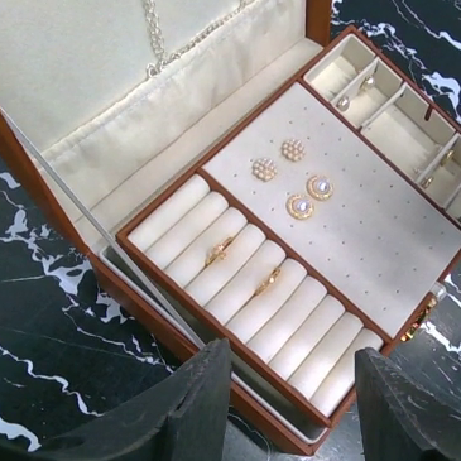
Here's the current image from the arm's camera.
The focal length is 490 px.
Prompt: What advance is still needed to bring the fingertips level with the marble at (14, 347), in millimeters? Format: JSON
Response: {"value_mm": 91}

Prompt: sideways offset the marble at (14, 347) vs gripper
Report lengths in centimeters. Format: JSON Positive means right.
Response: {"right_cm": -17.9}

